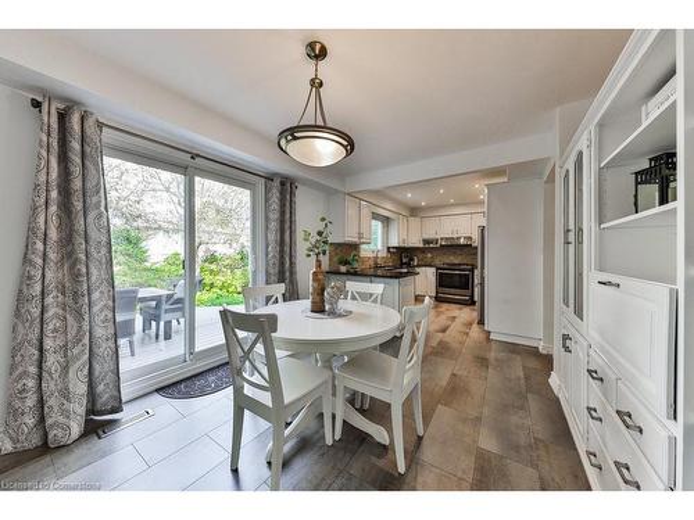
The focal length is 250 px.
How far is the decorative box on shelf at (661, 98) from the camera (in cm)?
97.6
